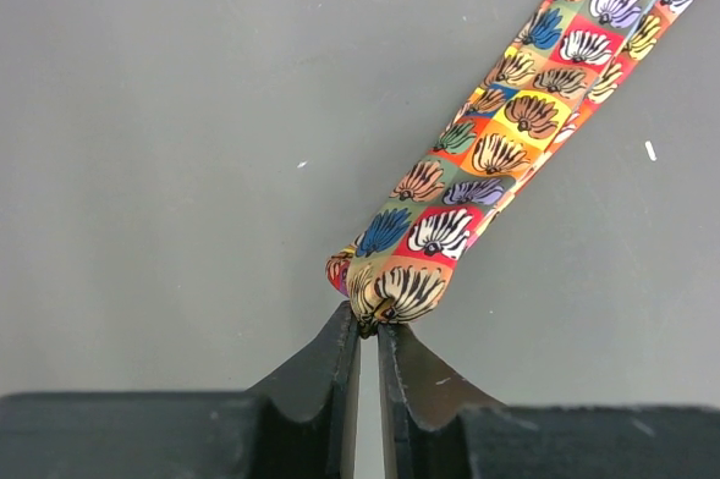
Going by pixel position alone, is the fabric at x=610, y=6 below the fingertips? no
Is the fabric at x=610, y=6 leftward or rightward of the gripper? right
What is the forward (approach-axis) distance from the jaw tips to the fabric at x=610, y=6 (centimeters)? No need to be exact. 9
